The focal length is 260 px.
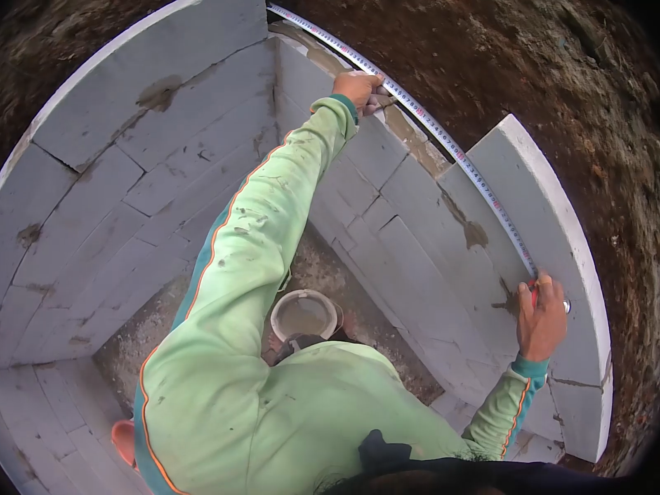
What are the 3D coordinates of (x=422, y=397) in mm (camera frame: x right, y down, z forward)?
(575, 903, 1274)

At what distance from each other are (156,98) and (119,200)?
0.351 metres

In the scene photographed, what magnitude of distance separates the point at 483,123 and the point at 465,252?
275 millimetres

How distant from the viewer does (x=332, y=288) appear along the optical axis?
1.386 meters

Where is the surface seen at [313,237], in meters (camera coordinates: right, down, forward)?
(-0.089, -0.055, 1.418)

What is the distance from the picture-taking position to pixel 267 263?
28.1 centimetres

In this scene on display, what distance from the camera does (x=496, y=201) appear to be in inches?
13.61

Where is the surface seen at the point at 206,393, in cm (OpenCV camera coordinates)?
(-9.1, 11.1, 15.1)

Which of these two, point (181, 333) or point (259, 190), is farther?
point (259, 190)

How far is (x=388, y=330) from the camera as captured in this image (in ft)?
4.487

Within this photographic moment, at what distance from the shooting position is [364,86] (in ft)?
1.119

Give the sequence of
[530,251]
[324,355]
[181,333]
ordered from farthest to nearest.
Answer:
[324,355] > [530,251] > [181,333]

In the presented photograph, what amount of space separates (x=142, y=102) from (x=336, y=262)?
1195 mm

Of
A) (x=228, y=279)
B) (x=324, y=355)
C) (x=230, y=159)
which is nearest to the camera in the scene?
(x=228, y=279)

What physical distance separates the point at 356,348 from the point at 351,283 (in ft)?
2.972

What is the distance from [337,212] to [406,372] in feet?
3.434

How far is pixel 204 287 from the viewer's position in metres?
0.233

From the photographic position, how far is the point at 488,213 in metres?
0.386

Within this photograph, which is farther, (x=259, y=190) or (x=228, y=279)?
(x=259, y=190)

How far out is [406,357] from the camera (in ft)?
4.406

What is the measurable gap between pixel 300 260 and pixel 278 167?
113.7 centimetres

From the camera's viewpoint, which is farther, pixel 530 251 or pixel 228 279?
pixel 530 251

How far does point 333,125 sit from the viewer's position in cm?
33.3
